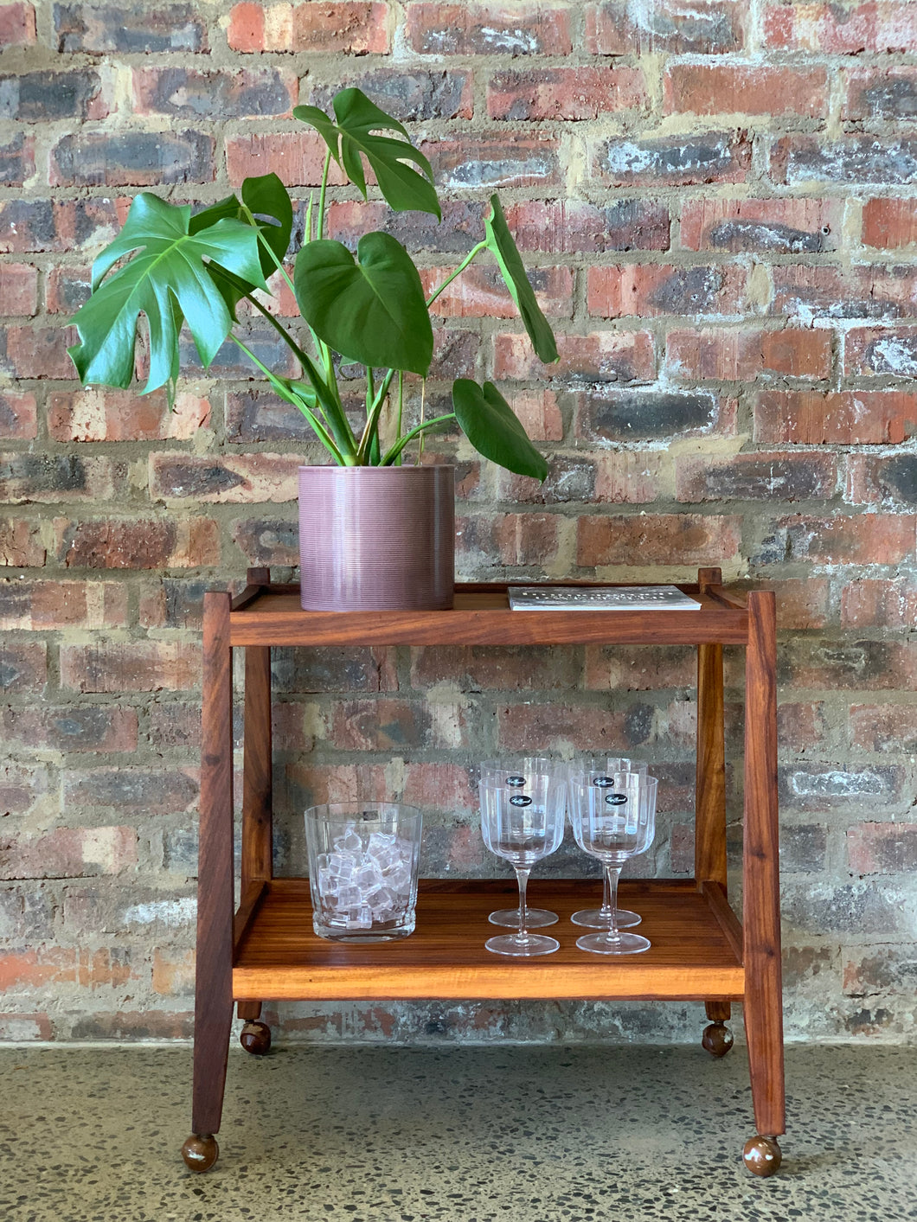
Query: What does the red brick at (745, 91) measure lengthwise? Round it.
Result: 0.2 m.
Query: What's the actual width across the wine glass at (612, 841)? Round it.
Result: 0.1 m.
Query: Determine the physical width of the crystal wine glass at (523, 846). Round it.
Result: 0.1 m.
Query: I'd like the real length of the crystal wine glass at (523, 846), please. Round it.
Result: 0.2 m.
Query: Tell me if the mauve ceramic plant pot at (377, 538) is wider than 0.32 m.
Result: Nope.
